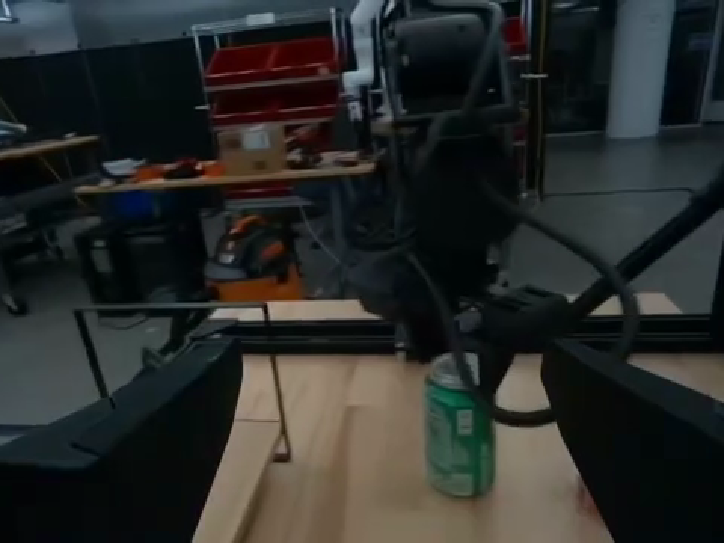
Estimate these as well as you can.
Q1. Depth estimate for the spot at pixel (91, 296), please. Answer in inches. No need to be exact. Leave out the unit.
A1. 117

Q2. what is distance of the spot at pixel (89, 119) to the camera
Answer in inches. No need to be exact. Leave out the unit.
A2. 168

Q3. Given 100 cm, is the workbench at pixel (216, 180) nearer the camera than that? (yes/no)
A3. no

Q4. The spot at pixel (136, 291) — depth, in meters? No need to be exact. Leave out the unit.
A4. 2.82

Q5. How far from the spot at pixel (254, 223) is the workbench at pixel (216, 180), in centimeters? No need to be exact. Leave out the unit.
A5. 51

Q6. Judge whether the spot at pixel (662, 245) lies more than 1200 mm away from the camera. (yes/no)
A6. no

